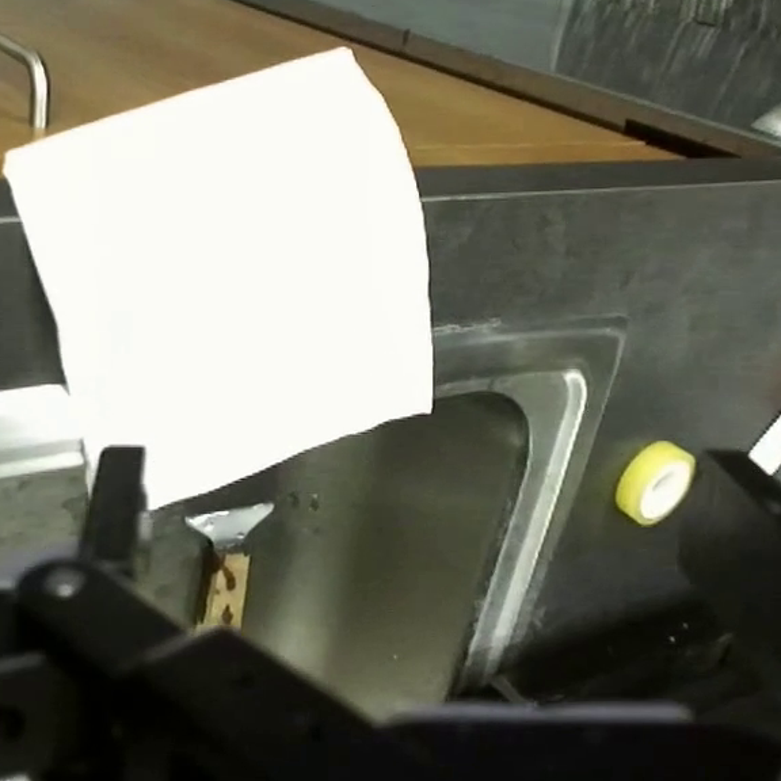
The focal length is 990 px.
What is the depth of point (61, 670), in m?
0.108
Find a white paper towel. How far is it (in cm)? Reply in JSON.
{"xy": [220, 208], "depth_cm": 33.0}
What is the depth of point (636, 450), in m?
0.530
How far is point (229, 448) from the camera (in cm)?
37.3
